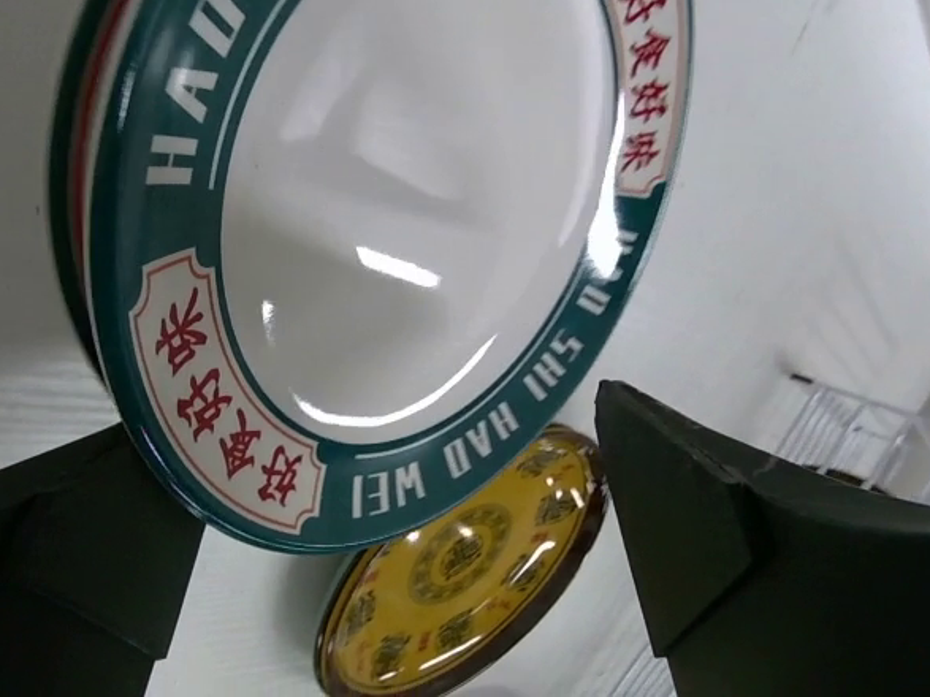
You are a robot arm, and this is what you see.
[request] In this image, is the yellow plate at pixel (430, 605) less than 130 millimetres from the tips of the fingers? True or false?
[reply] False.
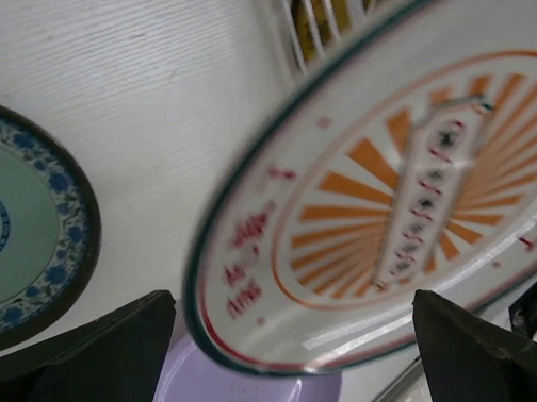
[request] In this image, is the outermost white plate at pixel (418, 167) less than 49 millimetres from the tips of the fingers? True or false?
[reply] False.
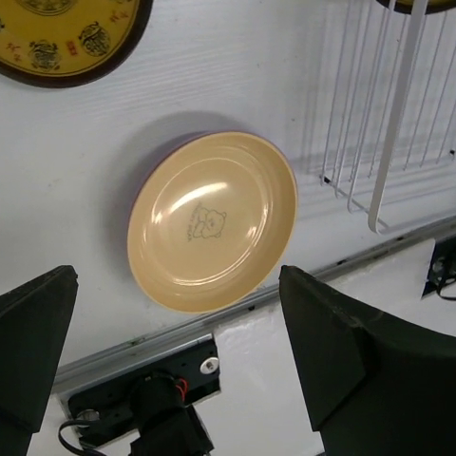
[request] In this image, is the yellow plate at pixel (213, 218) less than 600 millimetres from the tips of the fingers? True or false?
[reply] True.
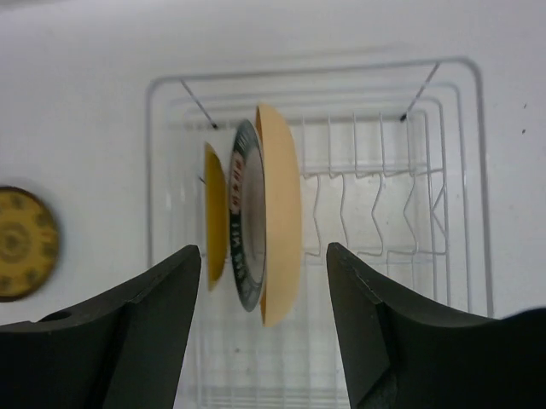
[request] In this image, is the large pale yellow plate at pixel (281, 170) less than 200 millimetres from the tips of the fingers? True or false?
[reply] True.
